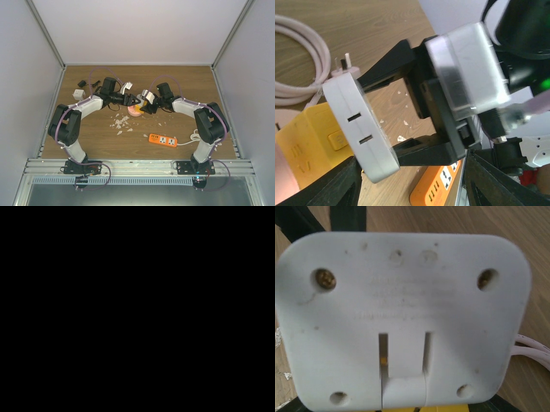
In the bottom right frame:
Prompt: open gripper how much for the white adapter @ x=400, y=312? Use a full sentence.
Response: For the white adapter @ x=400, y=312, the width is 7.1 centimetres.

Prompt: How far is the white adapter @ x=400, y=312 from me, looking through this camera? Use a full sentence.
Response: The depth of the white adapter @ x=400, y=312 is 5.3 centimetres.

